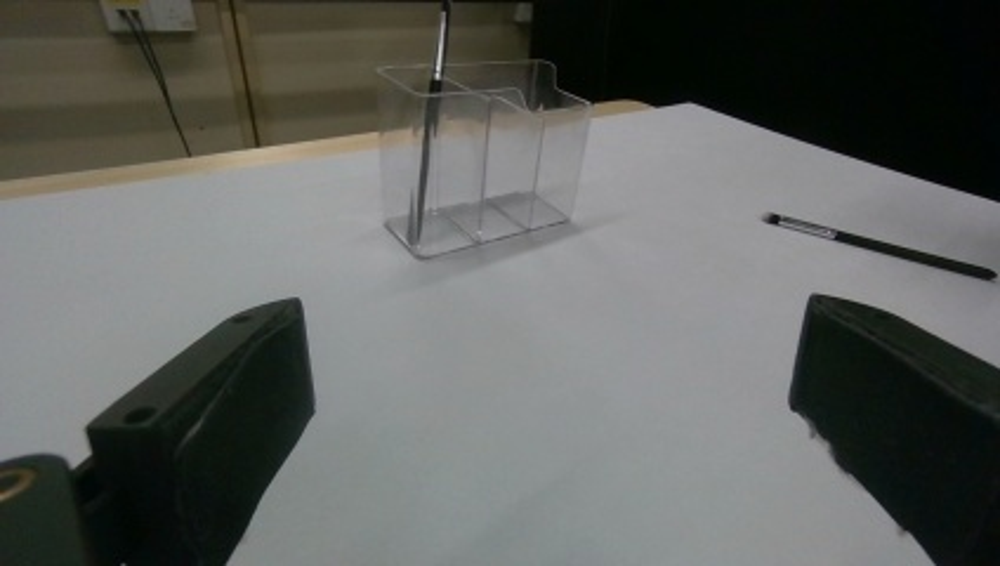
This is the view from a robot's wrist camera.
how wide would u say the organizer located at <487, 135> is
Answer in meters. approx. 0.131 meters
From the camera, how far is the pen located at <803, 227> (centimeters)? approx. 40.0 centimeters
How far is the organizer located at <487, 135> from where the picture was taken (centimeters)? approx. 28.9 centimeters
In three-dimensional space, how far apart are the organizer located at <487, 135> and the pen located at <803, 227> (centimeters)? approx. 27.2 centimeters
